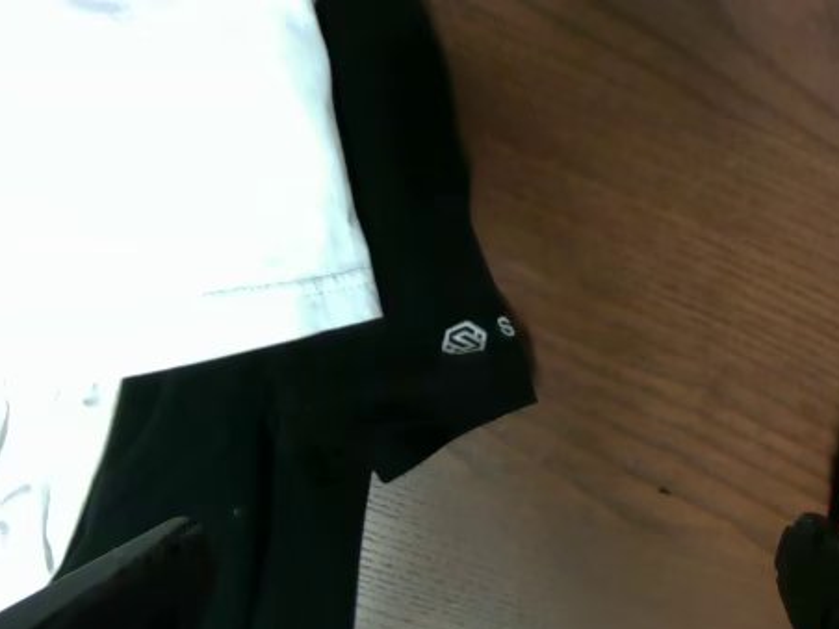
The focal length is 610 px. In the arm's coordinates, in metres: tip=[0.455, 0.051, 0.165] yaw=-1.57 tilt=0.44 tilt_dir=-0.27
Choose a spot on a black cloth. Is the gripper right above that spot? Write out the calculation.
Black cloth: at (257, 433)
Spot straight below the gripper: (449, 403)
Error right in the picture: about -0.076 m
Error up in the picture: about -0.012 m
Picture right, in the arm's axes = (cos(yaw), sin(yaw)) = (cos(-1.57), sin(-1.57)) = (0.001, -1.000)
Picture up, in the arm's axes = (-sin(yaw), cos(yaw)) = (1.000, 0.001)
Move = error right * picture right + error up * picture up = -0.076 * (0.001, -1.000) + (-0.012) * (1.000, 0.001) = (-0.012, 0.076) m
Target = tip + move = (0.455, 0.051) + (-0.012, 0.076) = (0.443, 0.127) m
Length of the move = sqrt((-0.012)^2 + 0.076^2) = 0.077 m
Lined up (within 0.02 m)? 0.077 >= 0.02, so no
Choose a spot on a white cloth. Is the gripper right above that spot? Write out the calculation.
White cloth: at (132, 242)
Spot straight below the gripper: (449, 403)
Error right in the picture: about -0.119 m
Error up in the picture: about 0.062 m
Picture right, in the arm's axes = (cos(yaw), sin(yaw)) = (cos(-1.57), sin(-1.57)) = (0.001, -1.000)
Picture up, in the arm's axes = (-sin(yaw), cos(yaw)) = (1.000, 0.001)
Move = error right * picture right + error up * picture up = -0.119 * (0.001, -1.000) + 0.062 * (1.000, 0.001) = (0.062, 0.119) m
Target = tip + move = (0.455, 0.051) + (0.062, 0.119) = (0.517, 0.170) m
Length of the move = sqrt(0.062^2 + 0.119^2) = 0.134 m
Lined up (within 0.02 m)? 0.134 >= 0.02, so no
